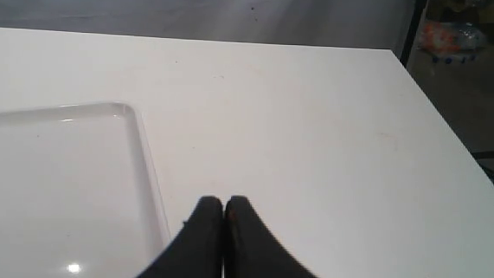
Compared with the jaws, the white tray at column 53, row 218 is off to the left.
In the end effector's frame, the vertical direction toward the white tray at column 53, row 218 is down.
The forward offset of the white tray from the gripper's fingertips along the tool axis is 20.7 cm.
